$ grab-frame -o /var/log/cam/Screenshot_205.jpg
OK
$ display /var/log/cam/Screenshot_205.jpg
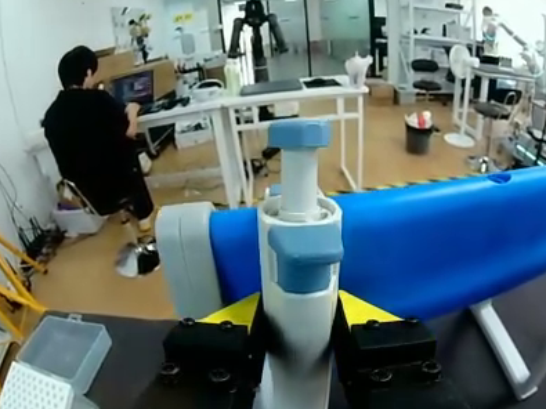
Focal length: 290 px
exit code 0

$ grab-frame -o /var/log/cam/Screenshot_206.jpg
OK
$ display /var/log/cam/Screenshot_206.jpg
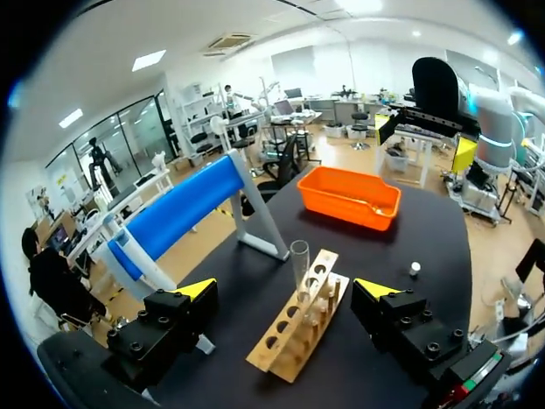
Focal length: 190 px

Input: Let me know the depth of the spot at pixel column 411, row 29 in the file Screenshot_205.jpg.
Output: about 322.7 centimeters
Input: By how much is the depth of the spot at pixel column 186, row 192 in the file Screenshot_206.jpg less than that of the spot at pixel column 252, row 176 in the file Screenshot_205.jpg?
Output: 197.3 centimeters
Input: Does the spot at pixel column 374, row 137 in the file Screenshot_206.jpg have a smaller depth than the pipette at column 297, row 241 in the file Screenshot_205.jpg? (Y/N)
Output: N
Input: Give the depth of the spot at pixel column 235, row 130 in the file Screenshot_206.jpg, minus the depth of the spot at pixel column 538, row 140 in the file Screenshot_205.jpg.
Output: 134.5 centimeters
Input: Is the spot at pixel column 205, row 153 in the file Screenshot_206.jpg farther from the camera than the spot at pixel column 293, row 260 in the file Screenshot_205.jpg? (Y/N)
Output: Y
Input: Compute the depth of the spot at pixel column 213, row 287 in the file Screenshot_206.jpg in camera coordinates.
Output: about 9.5 centimeters
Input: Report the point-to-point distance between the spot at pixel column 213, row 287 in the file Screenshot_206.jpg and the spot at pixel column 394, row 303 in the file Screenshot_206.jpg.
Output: about 9.4 centimeters
